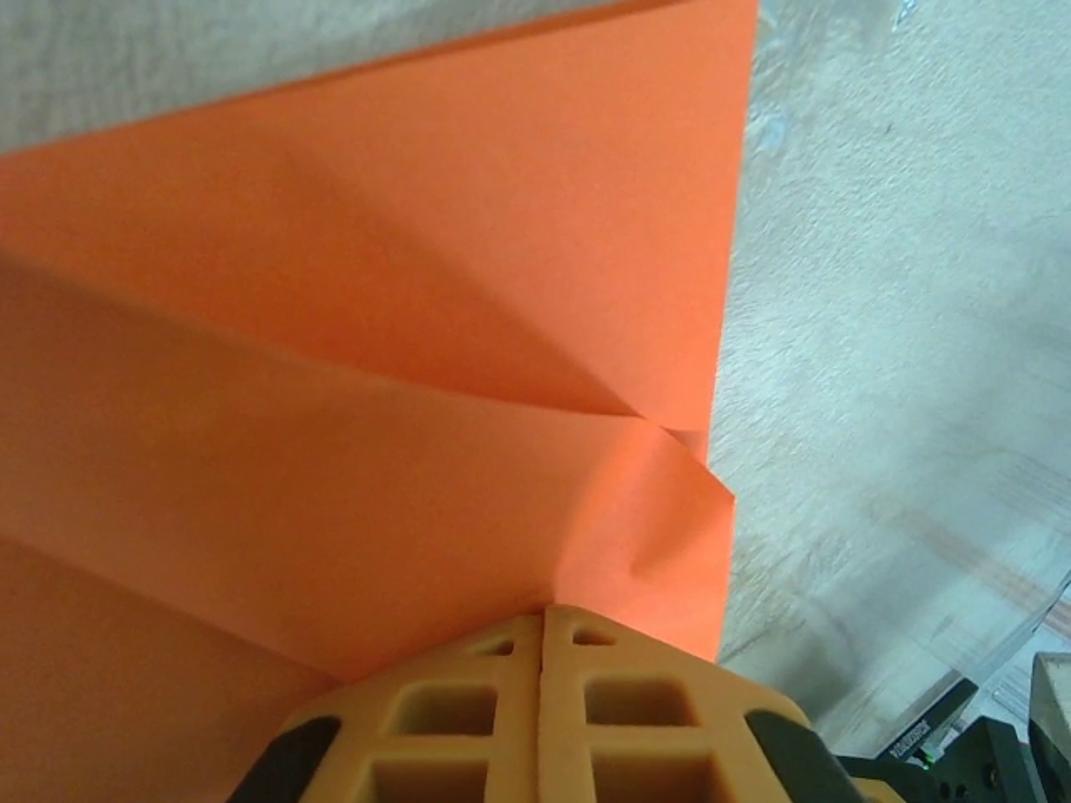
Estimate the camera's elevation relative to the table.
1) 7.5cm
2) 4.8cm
2)

